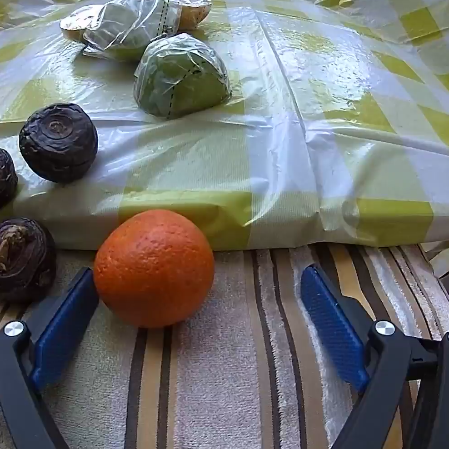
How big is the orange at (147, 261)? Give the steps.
True size ≈ 4.0 cm
Endpoints: (115, 229), (196, 310)
Size in pixels = √((196 - 115)² + (310 - 229)²) = 115 px
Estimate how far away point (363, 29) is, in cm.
30.7
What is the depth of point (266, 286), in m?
0.11
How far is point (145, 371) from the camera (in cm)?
8.0
